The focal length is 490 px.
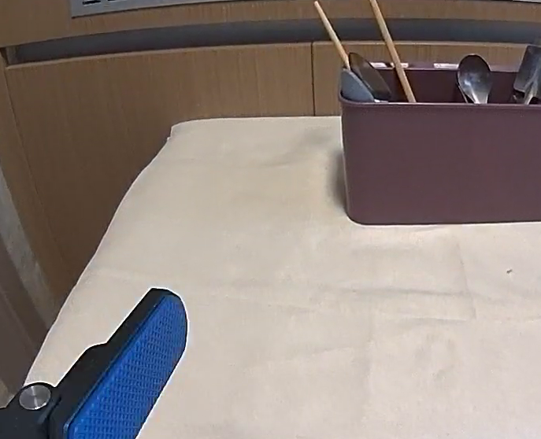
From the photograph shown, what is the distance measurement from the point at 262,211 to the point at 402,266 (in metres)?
0.131

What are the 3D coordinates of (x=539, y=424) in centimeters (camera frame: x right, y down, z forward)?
(13.2, 11.5, 21.1)

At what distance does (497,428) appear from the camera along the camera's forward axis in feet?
0.713

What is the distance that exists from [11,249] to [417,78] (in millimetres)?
672

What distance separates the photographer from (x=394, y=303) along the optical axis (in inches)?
12.00

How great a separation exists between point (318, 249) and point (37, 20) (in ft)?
1.562

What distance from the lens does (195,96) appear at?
56.9cm

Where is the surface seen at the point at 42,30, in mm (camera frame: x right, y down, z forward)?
(-311, -227, 551)

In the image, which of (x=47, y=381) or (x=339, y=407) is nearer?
(x=339, y=407)

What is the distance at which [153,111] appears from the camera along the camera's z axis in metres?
0.589

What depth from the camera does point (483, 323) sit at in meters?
0.277

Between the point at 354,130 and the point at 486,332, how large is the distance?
0.163 metres

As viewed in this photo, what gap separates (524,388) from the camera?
0.233 m

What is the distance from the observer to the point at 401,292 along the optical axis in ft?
1.024

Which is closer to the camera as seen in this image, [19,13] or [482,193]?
[482,193]

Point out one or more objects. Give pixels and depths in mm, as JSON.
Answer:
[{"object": "cream tablecloth", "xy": [387, 363], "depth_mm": 267}]

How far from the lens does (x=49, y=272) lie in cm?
80.2

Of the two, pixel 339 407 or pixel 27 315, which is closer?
pixel 339 407
